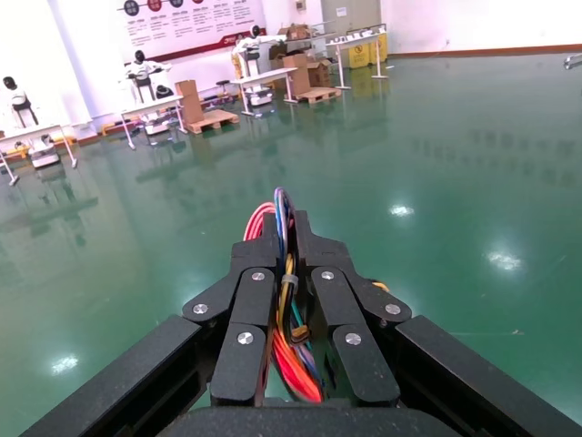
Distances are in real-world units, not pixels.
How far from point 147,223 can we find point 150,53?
415.1 centimetres

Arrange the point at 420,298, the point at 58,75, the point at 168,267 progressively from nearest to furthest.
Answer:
1. the point at 420,298
2. the point at 168,267
3. the point at 58,75

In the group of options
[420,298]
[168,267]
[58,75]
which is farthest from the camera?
[58,75]

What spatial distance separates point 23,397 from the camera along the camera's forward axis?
6.810 feet

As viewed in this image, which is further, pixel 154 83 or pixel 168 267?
pixel 154 83

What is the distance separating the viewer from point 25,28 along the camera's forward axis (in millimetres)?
5550

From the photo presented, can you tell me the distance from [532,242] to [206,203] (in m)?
2.561

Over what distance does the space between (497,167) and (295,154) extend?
1.890 meters

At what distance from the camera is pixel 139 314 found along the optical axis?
99.60 inches

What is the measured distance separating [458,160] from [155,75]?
190.67 inches

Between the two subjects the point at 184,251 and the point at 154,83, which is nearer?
the point at 184,251

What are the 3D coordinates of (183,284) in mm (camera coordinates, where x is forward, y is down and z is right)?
(2745, 467, -764)

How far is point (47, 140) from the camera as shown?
19.544ft

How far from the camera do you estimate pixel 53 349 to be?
2357 mm

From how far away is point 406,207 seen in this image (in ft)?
9.615

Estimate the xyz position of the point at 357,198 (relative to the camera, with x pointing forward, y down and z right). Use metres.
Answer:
(3.160, -0.160, 0.518)

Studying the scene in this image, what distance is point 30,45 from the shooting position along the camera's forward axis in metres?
5.651

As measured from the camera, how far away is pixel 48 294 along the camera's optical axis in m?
2.783

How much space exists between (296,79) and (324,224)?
13.651ft

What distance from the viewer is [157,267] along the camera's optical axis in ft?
9.629

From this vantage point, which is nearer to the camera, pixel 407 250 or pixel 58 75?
pixel 407 250

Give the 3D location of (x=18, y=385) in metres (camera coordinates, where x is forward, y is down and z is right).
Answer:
(2.145, 0.964, -1.570)

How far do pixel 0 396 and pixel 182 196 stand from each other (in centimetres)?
221.8
